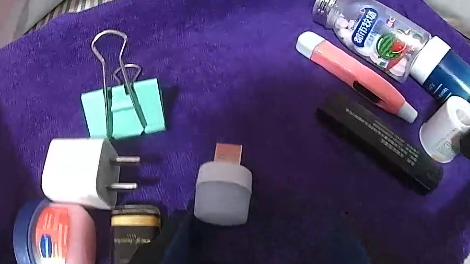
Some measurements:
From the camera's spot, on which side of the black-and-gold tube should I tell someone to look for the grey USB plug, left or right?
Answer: right
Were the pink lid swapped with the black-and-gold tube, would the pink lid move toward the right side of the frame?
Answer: yes
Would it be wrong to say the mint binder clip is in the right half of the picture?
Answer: yes
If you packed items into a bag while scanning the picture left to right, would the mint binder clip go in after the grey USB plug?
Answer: no
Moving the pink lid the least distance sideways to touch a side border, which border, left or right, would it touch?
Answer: left
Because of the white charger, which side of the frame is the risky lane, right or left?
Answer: left
